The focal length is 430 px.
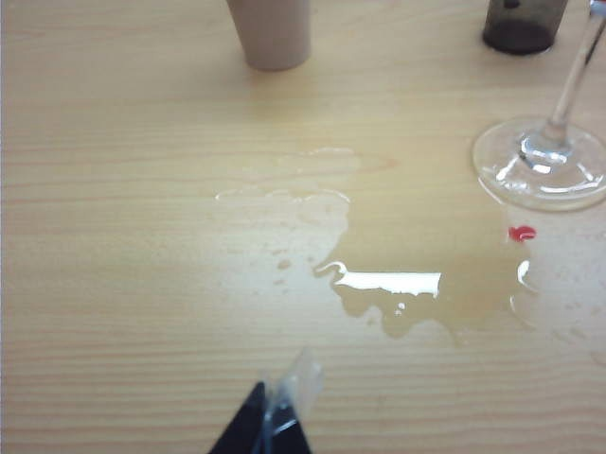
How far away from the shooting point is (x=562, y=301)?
0.627 feet

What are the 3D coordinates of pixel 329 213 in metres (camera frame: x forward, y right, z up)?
(0.237, 0.010, 0.008)

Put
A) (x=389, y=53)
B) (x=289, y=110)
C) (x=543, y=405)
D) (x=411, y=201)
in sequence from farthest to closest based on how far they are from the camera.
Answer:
(x=389, y=53), (x=289, y=110), (x=411, y=201), (x=543, y=405)

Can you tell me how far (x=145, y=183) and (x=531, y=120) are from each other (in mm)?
241

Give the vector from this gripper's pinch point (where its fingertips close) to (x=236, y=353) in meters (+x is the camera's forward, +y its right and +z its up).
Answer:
(0.097, -0.024, -0.018)

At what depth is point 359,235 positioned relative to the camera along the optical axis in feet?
0.74

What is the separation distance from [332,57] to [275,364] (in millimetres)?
247

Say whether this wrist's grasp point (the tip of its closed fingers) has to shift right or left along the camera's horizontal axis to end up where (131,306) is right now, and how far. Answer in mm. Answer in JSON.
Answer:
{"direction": "left", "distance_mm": 80}

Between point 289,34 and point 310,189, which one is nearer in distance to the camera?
point 310,189

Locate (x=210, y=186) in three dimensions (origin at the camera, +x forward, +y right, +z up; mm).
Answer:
(260, -61, 25)

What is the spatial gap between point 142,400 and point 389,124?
21.0 centimetres

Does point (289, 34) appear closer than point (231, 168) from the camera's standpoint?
No

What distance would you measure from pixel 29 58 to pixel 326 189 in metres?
0.33

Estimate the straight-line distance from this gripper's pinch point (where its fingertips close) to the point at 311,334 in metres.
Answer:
0.10

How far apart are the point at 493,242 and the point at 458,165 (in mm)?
56

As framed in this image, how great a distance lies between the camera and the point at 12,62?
0.39 meters

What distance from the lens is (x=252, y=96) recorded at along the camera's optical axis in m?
0.32

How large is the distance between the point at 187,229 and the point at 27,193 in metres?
0.12

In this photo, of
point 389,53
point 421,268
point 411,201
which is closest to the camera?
point 421,268

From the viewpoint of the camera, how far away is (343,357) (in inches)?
7.31

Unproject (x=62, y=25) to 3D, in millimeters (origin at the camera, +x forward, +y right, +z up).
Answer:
(428, -247, 202)

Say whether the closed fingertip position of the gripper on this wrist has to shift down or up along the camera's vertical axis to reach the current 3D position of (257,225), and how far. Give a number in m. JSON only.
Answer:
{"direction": "up", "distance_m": 0.039}

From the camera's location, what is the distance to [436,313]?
19.4 centimetres

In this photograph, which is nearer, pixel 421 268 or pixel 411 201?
pixel 421 268

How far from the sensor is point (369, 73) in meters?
0.32

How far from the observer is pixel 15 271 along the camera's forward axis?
235 mm

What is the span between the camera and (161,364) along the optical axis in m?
0.19
